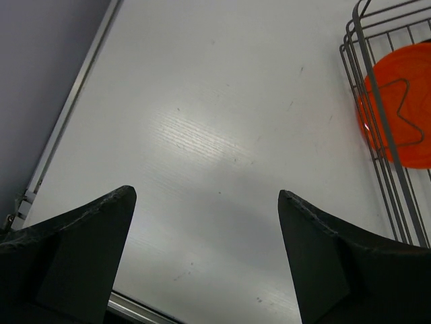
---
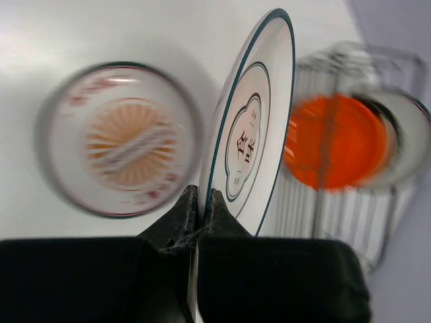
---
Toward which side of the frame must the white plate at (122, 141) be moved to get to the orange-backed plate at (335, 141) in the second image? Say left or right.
Right.
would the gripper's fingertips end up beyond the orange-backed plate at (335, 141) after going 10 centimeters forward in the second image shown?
Nope.
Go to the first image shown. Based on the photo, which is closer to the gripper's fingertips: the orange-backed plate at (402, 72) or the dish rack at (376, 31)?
The orange-backed plate.
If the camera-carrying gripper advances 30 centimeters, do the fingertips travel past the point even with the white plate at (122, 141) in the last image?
Yep.
